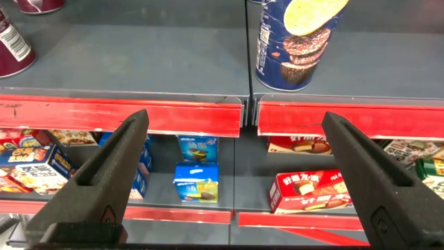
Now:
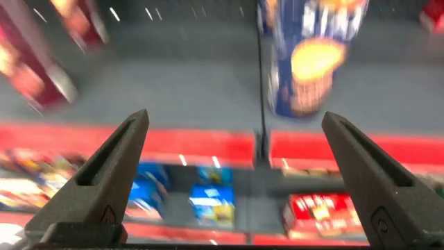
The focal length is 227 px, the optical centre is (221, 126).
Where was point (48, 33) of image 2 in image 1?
out of view
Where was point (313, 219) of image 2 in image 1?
[298, 195]
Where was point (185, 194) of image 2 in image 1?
[169, 175]
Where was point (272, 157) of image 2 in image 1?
[261, 132]
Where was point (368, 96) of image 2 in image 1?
[363, 63]
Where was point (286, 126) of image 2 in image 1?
[276, 95]
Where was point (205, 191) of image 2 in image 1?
[190, 171]
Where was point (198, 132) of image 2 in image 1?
[178, 101]
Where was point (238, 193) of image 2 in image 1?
[224, 172]
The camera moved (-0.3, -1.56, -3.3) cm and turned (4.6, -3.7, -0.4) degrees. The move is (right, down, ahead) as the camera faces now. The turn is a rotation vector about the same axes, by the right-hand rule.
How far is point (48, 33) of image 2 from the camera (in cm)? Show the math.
Same point in image 1: out of view, so can't triangulate
Depth ≈ 51.7 cm
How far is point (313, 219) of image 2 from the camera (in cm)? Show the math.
Same point in image 1: (298, 195)
Lens distortion: small
With the camera's turn undone = (298, 195) rotated by (-4.6, 3.7, 0.4) degrees = (317, 218)
Disparity in x = 317 − 313 = 4 px, too small to triangulate
Depth ≈ 57.5 cm
